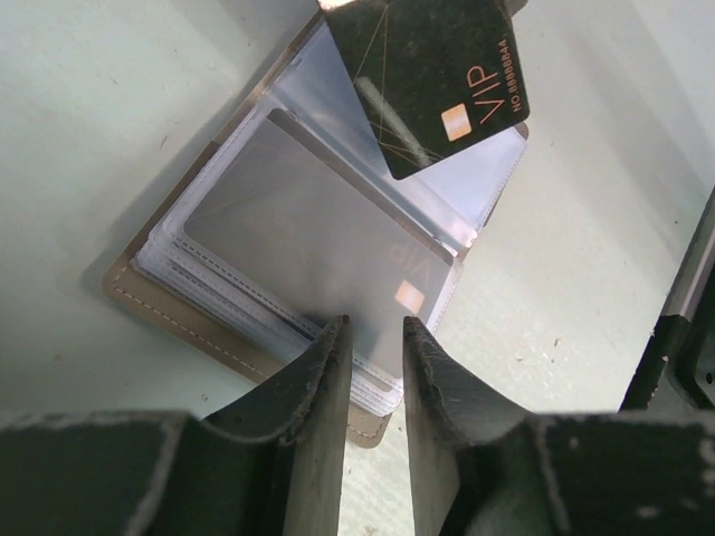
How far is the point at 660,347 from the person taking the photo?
25.9cm

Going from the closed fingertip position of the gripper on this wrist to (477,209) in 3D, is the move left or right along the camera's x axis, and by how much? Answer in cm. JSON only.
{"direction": "right", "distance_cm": 4.2}

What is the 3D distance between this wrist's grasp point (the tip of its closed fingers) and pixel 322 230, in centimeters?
3.5

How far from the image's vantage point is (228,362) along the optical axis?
0.484ft

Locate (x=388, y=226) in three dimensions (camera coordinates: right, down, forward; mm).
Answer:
(11, -15, 167)

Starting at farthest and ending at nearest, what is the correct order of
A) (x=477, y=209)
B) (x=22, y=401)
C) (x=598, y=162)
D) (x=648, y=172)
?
(x=648, y=172), (x=598, y=162), (x=477, y=209), (x=22, y=401)

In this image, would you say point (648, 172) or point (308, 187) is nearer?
point (308, 187)

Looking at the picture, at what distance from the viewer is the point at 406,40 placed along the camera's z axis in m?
0.146

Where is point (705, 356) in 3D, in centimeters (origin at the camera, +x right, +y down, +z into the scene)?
(19.5, 5.0, 25.7)

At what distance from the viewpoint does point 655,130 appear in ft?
0.929

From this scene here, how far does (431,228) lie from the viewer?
17.8cm

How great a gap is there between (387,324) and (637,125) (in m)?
0.219

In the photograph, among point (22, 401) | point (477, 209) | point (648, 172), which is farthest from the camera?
point (648, 172)

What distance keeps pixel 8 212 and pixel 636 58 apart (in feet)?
1.065

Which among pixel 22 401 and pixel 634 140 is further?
pixel 634 140

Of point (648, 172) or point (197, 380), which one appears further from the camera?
point (648, 172)

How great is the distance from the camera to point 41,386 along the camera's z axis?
5.19 inches

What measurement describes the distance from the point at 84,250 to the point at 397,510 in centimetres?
13.6

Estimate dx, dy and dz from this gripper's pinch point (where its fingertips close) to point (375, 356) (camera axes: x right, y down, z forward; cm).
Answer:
(0.1, 1.1, 0.9)

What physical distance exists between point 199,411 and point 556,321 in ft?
0.534

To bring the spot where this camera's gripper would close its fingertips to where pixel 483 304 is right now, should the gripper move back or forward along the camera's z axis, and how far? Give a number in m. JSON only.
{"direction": "forward", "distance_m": 0.055}

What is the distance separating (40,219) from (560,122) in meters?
0.229

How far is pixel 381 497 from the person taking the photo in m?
0.171

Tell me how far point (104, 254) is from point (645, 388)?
25.9 cm

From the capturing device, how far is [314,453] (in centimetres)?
7.1

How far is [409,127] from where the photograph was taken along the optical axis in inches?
6.28

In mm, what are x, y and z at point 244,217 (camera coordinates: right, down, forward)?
(-33, -15, 144)
